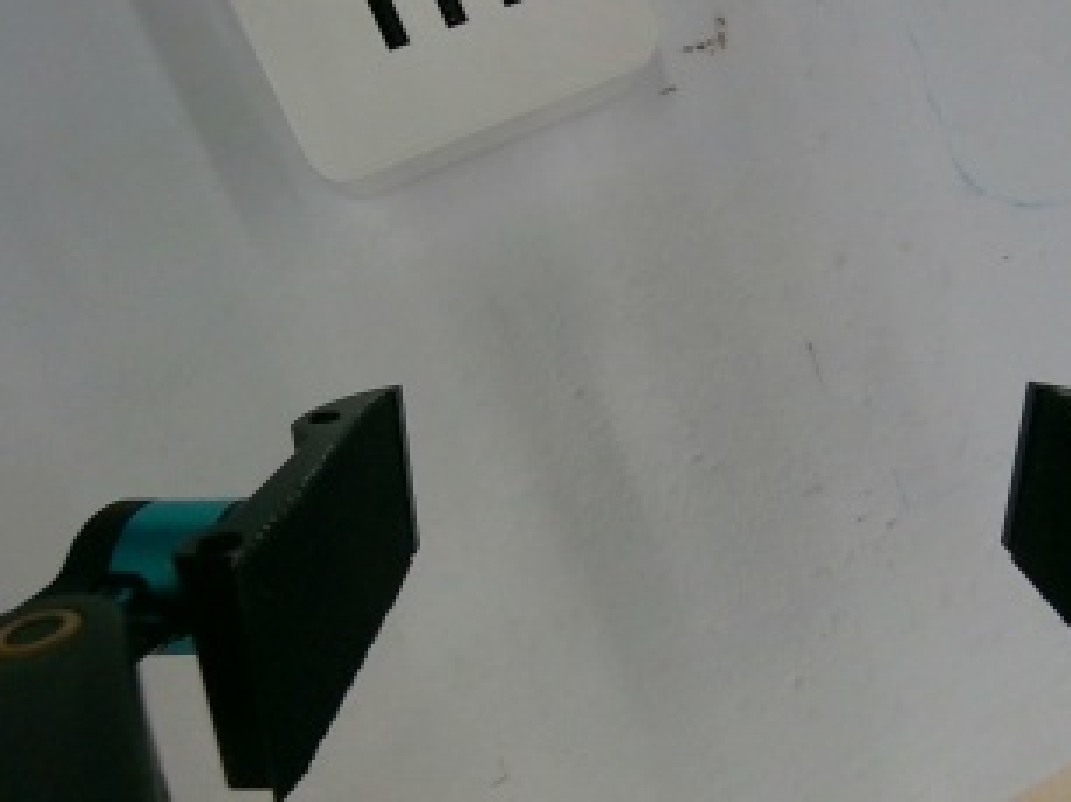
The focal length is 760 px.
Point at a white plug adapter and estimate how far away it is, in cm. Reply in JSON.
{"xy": [425, 57], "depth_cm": 16.7}
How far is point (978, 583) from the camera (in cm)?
24.7
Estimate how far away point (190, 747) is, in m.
0.205
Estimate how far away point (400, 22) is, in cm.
16.6
